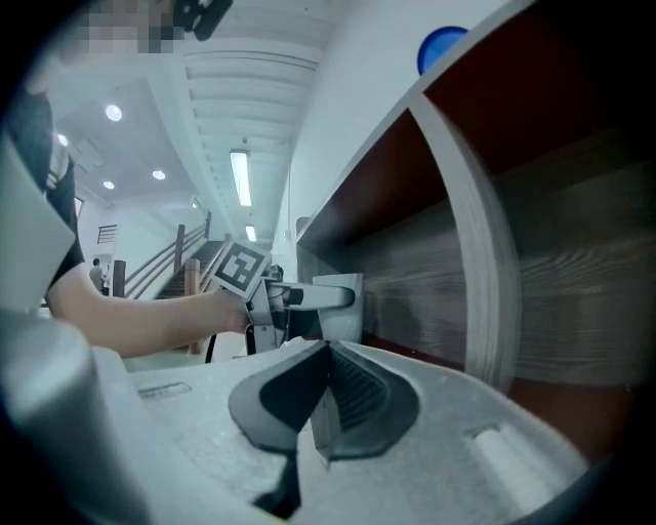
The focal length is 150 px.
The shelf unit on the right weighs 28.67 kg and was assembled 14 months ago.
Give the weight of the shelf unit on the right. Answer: The shelf unit weighs 28.67 kg.
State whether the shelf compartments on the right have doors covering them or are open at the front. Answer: The shelf compartments are open at the front.
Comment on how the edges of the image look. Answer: The corners are dark and the view is curved, as from a fisheye lens.
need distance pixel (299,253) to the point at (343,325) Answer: They're about 18.4 centimetres apart.
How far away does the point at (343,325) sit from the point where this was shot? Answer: Roughly 19.8 centimetres from the viewpoint.
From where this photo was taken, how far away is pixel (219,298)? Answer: Its depth is about 18.3 centimetres.
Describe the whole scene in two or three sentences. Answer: A wide-angle view looks past a gripper with dark jaws toward a shelf unit with reddish-brown and wood-grain surfaces on the right. On the left, a person's arm reaches toward a device bearing a black-and-white square marker. Behind them are a staircase with railings, white walls and a ceiling with lights.
